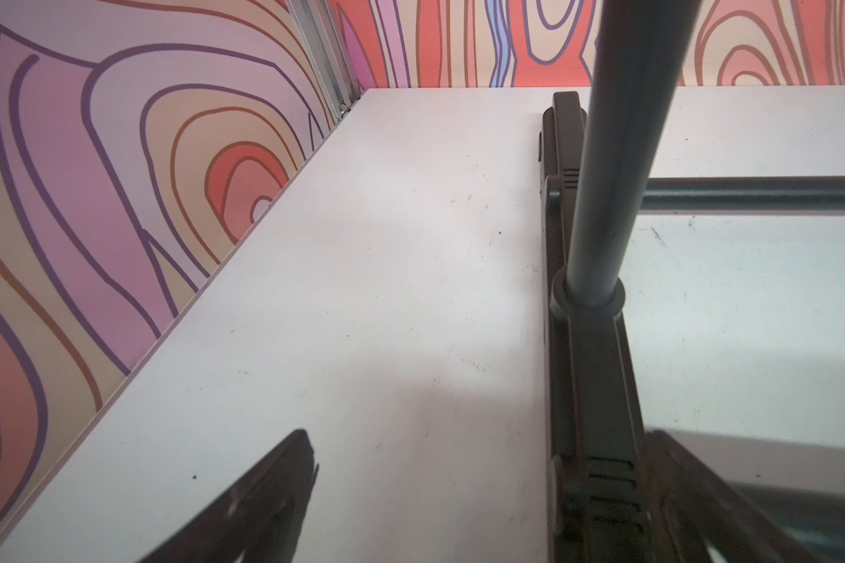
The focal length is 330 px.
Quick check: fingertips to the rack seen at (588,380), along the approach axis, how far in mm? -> 37 mm
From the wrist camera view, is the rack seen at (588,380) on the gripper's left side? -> no
